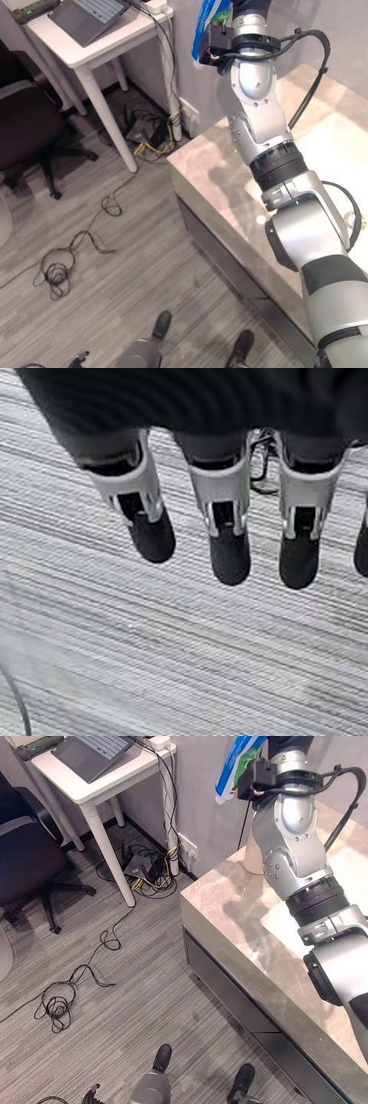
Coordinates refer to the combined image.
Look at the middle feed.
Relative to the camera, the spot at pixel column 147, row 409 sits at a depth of 9 cm.
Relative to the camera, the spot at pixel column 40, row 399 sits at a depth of 10 cm.
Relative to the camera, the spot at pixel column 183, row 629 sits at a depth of 64 cm.
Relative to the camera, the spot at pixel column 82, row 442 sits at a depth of 11 cm.
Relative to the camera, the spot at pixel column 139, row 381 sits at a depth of 8 cm.
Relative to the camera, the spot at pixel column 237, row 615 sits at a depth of 64 cm.
